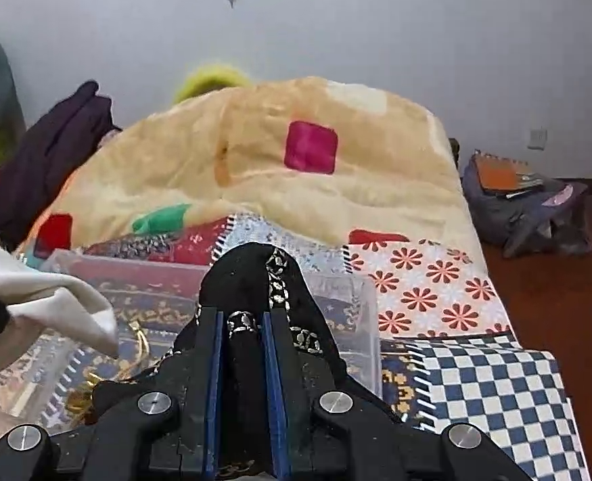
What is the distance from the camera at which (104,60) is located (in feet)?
4.56

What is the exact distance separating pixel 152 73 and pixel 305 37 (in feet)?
1.93

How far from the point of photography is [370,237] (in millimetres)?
558

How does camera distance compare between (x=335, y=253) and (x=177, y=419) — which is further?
(x=335, y=253)

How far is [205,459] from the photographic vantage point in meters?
0.06

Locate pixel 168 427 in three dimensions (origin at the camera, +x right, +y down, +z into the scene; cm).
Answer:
(-2.3, 3.6, 7.0)

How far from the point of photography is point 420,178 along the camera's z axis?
0.67m

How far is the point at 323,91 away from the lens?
717 millimetres

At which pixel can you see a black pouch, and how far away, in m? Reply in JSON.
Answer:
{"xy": [256, 287], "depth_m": 0.133}

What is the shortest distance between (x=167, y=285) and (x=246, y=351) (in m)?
0.28

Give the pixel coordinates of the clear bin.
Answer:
(344,314)

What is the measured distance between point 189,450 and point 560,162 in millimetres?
1905

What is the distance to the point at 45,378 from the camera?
286 mm

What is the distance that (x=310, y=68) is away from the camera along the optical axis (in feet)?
4.59

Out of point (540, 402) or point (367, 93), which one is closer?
point (540, 402)

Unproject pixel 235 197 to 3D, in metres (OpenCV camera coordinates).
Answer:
(-0.087, -0.062, 0.603)

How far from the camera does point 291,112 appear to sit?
692 millimetres

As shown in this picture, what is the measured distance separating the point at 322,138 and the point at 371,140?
3.34 inches

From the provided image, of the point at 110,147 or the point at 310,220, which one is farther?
the point at 110,147
